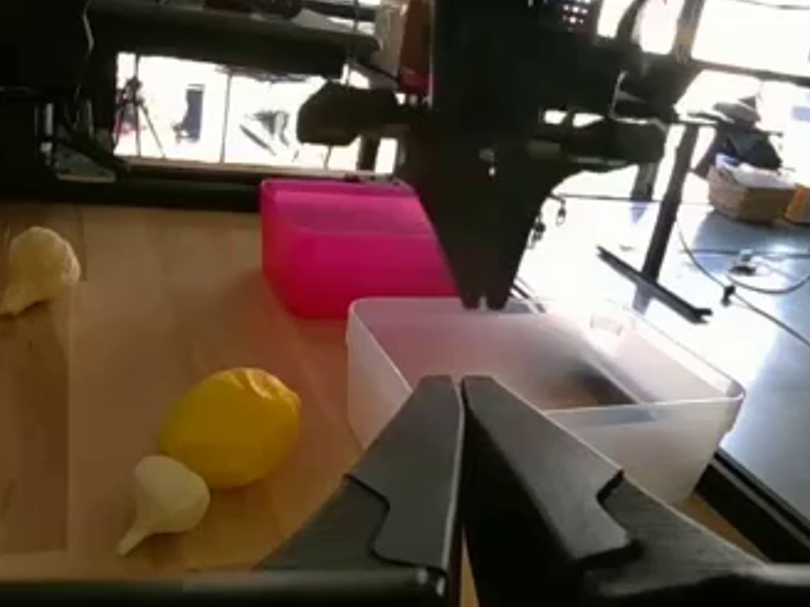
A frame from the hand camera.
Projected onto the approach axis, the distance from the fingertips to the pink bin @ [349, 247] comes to 0.424 m.
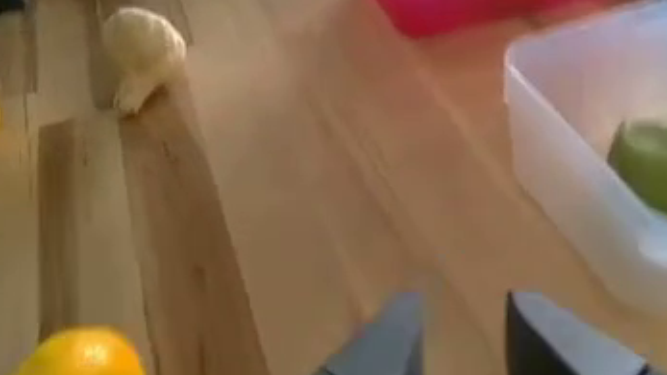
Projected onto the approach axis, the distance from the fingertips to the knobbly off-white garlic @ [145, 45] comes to 0.275 m.
